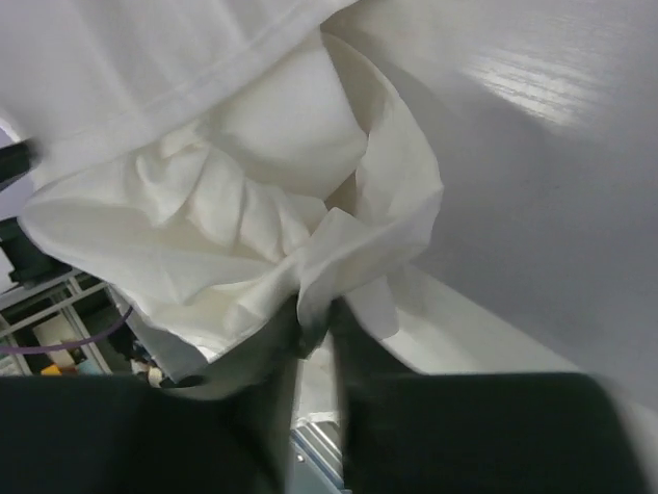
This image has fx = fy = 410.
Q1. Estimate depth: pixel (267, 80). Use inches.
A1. 4.5 inches

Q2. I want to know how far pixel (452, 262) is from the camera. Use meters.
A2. 0.140 meters

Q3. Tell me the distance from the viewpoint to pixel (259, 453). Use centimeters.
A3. 6.5 centimeters

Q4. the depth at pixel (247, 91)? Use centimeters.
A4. 11.6 centimeters

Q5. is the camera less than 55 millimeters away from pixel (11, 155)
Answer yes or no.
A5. no

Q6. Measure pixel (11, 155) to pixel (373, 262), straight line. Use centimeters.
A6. 9.5 centimeters

